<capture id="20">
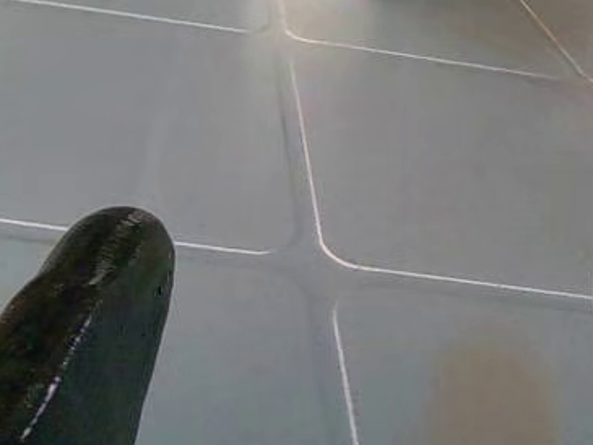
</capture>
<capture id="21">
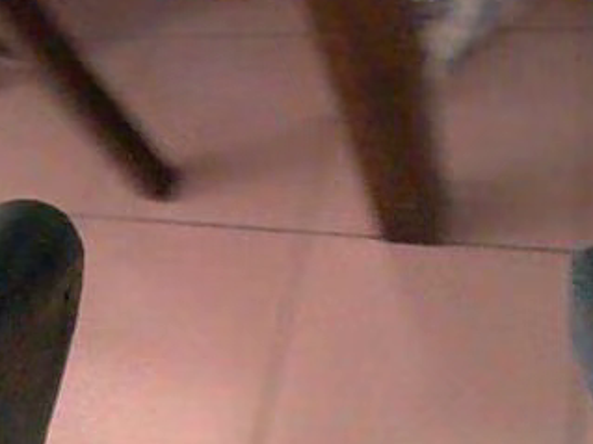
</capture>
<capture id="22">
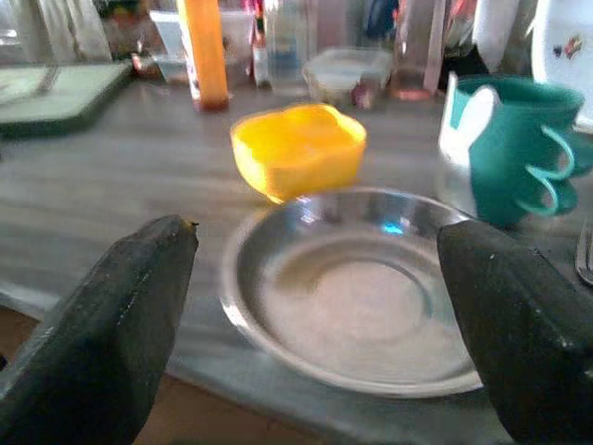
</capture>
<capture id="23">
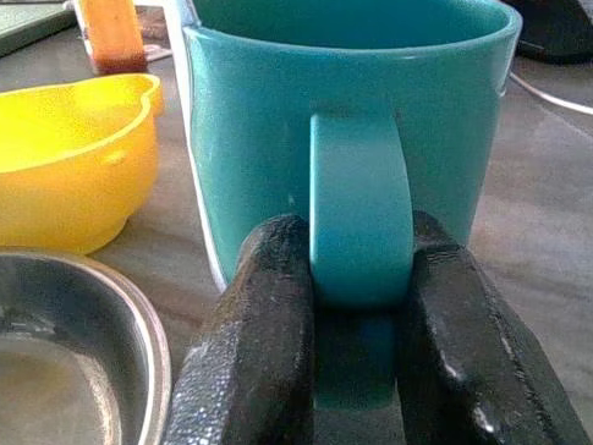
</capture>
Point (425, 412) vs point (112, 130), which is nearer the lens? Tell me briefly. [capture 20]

Looks like point (425, 412).

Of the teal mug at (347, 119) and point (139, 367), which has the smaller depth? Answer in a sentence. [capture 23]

The teal mug at (347, 119) is closest.

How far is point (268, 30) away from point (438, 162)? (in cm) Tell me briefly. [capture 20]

roughly 9.0 cm

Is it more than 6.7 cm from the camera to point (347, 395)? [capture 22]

Yes

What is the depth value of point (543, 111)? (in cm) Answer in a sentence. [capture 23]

I'd say 32.1 cm.

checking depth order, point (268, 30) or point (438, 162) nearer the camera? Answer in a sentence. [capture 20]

That's point (438, 162).

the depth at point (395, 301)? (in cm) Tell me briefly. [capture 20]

About 14.3 cm from the camera.

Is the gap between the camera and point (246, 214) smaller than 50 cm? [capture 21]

No

